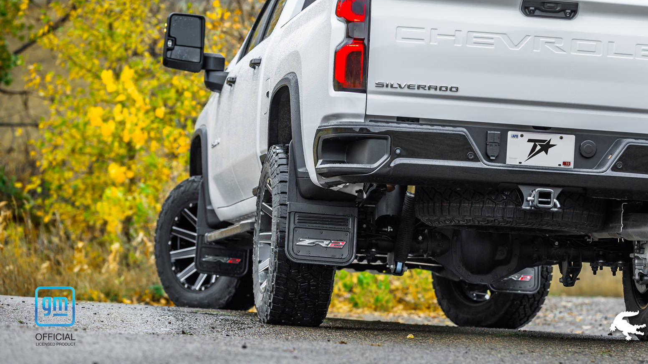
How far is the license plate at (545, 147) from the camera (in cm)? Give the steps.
Endpoints: (507, 147), (574, 151)
True size ≈ 30.7 cm
Apparent size = sqrt((574 - 507)^2 + (151 - 147)^2) = 67 px
Focal length ≈ 1700 px
Distance = focal length * true size / apparent size = 1700 * 30.7 / 67 = 779.0 cm
